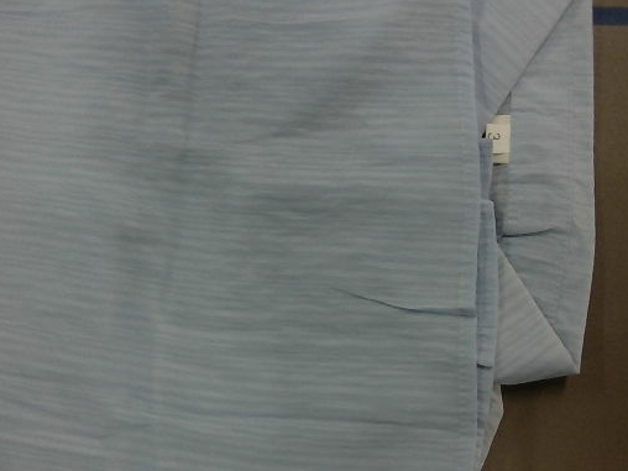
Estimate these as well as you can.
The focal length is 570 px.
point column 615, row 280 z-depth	26.6 centimetres
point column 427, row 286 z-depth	27.5 centimetres
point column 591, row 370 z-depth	26.2 centimetres
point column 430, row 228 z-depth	28.0 centimetres
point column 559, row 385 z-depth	26.4 centimetres
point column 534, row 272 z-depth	27.1 centimetres
